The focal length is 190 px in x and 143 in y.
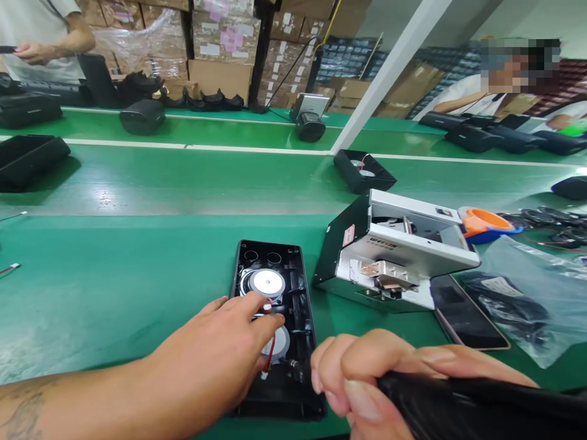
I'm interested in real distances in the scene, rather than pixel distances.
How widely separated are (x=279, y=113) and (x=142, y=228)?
1.215m

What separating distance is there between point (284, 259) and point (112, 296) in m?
0.267

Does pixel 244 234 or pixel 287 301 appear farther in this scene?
pixel 244 234

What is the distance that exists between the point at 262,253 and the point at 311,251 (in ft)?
0.373

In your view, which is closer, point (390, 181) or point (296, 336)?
point (296, 336)

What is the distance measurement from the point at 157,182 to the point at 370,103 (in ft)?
2.269

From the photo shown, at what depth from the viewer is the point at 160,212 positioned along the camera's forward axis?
34.4cm

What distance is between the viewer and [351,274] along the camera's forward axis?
0.287 meters

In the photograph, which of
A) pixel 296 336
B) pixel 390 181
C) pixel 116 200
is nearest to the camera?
pixel 296 336

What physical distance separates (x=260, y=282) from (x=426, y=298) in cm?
20.9

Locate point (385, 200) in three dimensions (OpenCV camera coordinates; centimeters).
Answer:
(12.8, -3.8, 32.6)

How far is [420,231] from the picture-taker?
355 mm

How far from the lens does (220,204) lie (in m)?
0.417

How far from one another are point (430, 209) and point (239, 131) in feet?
3.506

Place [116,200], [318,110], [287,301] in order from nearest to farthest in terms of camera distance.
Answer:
[287,301] → [116,200] → [318,110]

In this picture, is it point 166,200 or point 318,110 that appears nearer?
point 166,200

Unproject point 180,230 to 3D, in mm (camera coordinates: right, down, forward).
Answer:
(-208, 26, 320)

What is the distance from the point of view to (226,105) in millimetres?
963

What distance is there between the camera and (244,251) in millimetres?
291

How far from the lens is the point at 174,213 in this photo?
1.150 feet

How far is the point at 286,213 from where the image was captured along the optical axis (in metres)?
0.449

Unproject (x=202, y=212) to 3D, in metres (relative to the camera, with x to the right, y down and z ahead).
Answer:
(-0.188, -0.022, 0.373)

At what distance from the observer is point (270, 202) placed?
1.545 ft
